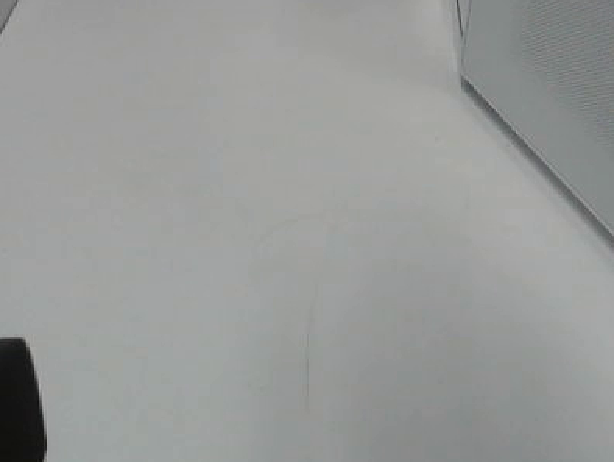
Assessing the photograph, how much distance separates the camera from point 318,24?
598 millimetres

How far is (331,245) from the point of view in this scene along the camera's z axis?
0.460 metres

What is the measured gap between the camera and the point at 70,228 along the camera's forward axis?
47.7cm

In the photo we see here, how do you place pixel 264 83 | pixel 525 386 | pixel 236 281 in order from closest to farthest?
pixel 525 386 < pixel 236 281 < pixel 264 83

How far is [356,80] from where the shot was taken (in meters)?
0.554

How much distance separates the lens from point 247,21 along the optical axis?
60.2 cm

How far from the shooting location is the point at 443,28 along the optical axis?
58.8cm

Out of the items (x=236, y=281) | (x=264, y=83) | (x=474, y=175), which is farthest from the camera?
(x=264, y=83)

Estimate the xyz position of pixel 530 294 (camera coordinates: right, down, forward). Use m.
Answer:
(0.126, 0.036, 0.433)

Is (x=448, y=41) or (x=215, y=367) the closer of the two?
(x=215, y=367)

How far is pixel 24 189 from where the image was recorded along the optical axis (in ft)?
1.633

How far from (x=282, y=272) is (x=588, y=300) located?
0.173m

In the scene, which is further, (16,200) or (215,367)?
(16,200)

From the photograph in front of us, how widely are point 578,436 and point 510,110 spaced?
0.703 ft

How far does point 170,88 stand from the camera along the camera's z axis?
55.6cm

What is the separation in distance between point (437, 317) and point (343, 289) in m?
0.055

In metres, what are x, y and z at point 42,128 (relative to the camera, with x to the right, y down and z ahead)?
(-0.180, -0.070, 0.534)

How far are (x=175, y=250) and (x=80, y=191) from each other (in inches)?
3.24

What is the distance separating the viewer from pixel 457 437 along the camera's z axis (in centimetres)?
38.2

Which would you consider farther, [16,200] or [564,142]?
[16,200]

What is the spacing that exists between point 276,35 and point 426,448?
0.343 m

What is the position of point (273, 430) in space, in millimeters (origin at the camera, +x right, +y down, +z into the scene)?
(-16, 97, 389)
